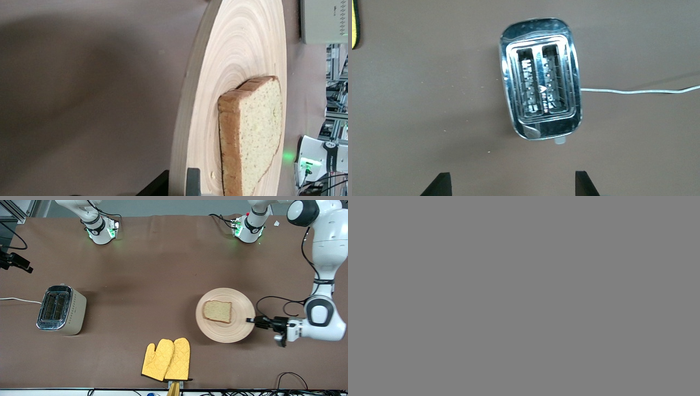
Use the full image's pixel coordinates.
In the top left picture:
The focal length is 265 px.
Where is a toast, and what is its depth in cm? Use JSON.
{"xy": [250, 132], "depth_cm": 25.0}
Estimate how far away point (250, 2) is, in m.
0.240
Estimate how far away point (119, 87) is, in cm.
30.7
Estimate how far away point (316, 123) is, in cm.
144.9
